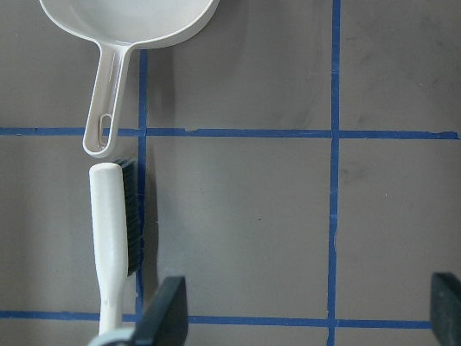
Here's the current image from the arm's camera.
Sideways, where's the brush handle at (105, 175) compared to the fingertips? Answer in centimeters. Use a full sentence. The left/right displacement of the brush handle at (105, 175) relative to the tool tip is 20.7 cm to the left.
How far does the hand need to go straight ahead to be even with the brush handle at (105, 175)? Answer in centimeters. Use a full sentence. Along where the gripper points, the separation between its tips and the brush handle at (105, 175) is 29.3 cm.
